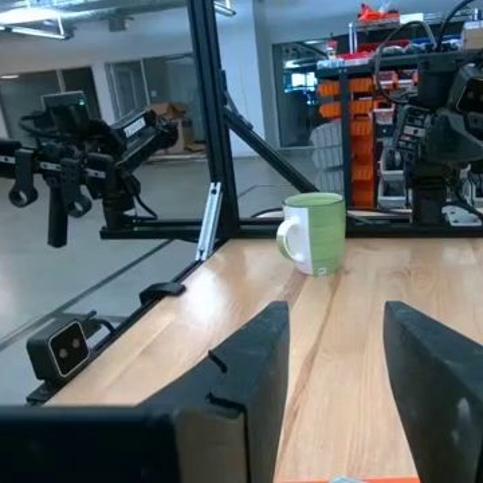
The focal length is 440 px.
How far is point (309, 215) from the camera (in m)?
0.569
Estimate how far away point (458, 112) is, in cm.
55.3
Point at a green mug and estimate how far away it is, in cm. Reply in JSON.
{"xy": [310, 235], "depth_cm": 57.9}
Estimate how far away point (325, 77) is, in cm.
253.6
